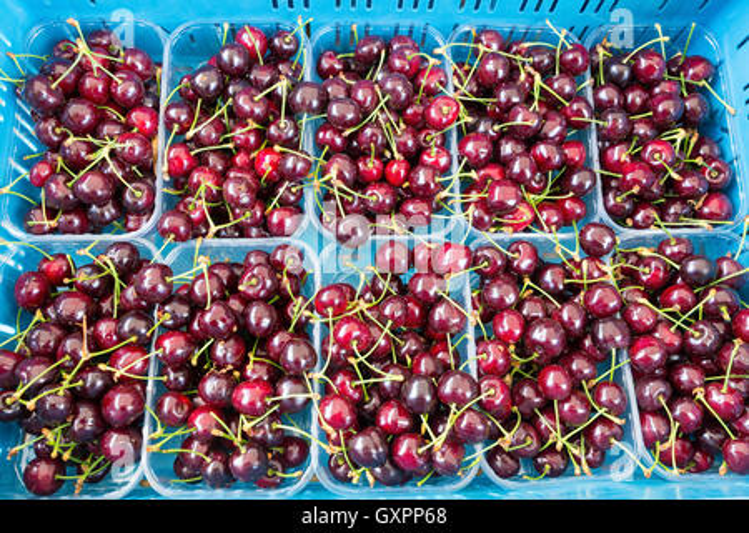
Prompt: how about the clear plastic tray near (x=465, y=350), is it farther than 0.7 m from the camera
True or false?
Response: false

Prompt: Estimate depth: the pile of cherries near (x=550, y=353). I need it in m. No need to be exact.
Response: 0.50 m or so.

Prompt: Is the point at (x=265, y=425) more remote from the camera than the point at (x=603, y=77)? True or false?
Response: false

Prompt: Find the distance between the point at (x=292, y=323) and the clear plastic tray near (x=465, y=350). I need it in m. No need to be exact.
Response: Best guess: 0.11 m.

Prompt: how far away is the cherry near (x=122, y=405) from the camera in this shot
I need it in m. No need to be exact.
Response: It's about 0.47 m away.

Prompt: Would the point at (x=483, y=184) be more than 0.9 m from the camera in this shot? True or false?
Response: false

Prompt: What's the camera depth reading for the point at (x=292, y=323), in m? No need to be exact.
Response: It's 0.50 m away.

